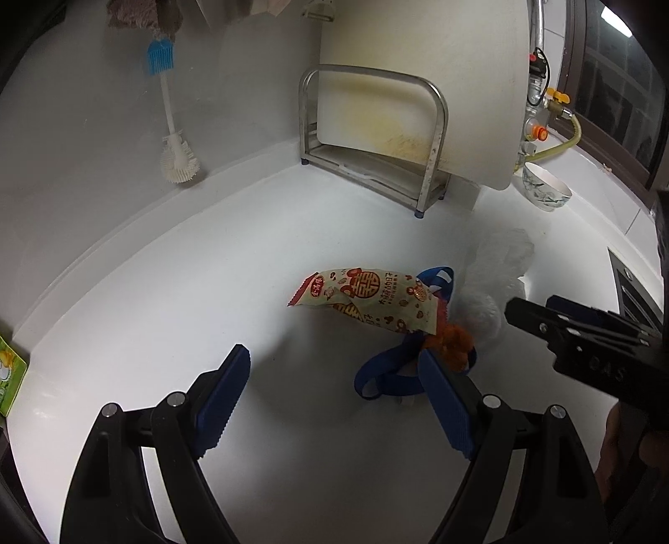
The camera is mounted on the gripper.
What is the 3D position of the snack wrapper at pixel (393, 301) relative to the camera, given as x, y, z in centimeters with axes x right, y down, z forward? (4.2, 1.5, 17.8)
